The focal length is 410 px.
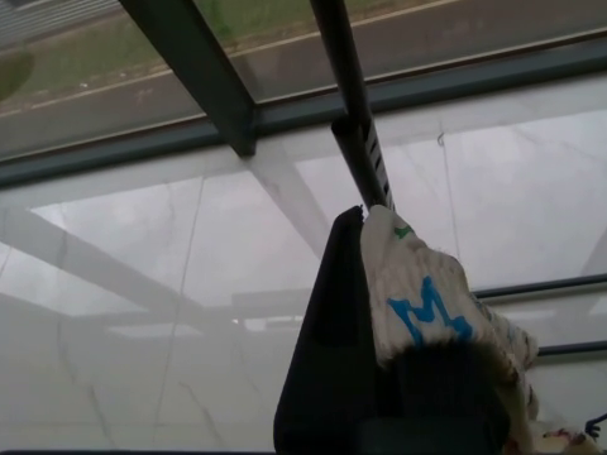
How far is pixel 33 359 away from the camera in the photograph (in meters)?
1.30

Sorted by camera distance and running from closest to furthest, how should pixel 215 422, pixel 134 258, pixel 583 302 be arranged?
pixel 583 302 → pixel 215 422 → pixel 134 258

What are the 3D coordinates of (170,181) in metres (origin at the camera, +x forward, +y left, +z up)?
(1.410, 0.448, 0.157)

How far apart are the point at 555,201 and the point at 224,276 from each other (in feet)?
2.96

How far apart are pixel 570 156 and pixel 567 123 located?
10.4cm

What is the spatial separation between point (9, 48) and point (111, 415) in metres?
1.07

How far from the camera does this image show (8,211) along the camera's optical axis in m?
1.61

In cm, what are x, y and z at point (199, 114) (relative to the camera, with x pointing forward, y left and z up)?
(140.2, 35.0, 38.2)

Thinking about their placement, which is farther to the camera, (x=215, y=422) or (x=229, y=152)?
(x=229, y=152)

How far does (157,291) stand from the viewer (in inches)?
49.22

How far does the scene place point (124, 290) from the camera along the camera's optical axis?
1290 millimetres

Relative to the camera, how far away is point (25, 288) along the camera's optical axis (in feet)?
4.68

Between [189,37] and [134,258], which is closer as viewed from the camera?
[189,37]

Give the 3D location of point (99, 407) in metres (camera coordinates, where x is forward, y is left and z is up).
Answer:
(1.159, 0.561, -0.496)

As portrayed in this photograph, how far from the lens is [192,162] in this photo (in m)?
1.42

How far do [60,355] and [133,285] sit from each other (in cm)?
29.9

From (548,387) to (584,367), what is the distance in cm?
8.8

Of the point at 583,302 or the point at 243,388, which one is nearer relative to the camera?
the point at 583,302

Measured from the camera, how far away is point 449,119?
3.843 ft

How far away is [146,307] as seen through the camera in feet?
4.06

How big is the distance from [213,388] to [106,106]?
0.97 metres

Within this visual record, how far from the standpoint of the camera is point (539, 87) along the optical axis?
1.12 m

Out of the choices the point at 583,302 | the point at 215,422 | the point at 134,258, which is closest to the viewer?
the point at 583,302
